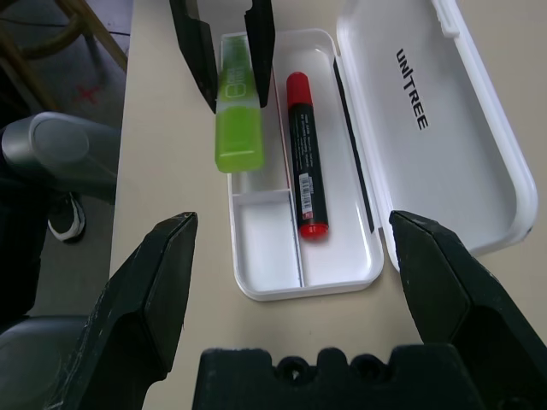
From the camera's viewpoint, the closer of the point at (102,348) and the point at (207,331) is the point at (102,348).
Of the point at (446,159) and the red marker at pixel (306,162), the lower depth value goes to the point at (446,159).
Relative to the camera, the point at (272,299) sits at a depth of 196 mm.
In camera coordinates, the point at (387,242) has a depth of 194 mm.
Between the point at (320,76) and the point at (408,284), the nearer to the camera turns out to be the point at (408,284).
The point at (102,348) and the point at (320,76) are 239 mm apart.
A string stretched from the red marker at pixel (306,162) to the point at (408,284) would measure 121 mm.
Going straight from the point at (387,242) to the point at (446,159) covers 59 mm.
